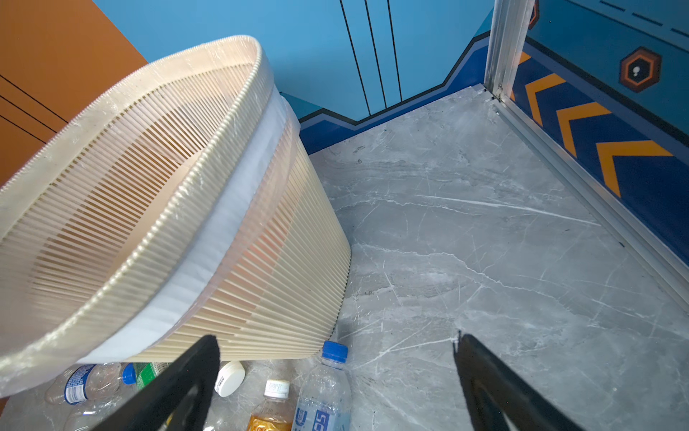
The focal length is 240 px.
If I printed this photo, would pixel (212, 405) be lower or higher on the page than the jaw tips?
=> lower
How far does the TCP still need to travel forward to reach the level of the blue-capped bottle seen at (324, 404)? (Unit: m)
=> ~0.086 m
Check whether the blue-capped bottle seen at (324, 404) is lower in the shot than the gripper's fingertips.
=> yes
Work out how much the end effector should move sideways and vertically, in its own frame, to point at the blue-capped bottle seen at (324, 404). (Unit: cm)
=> 1.1 cm to the left, 21.4 cm down
